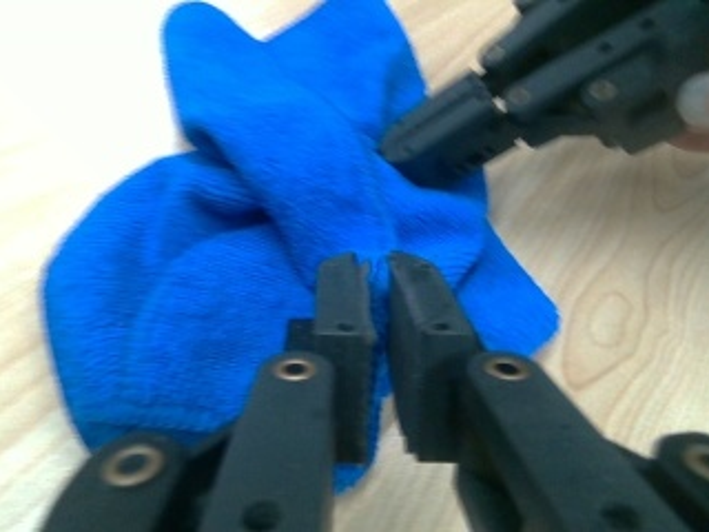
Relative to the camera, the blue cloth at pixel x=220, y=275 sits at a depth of 12 centimetres.
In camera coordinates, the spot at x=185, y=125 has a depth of 15 centimetres.
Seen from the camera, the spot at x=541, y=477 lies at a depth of 5 centimetres.
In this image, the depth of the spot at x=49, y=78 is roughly 21 centimetres.
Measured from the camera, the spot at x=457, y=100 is 16 centimetres away.
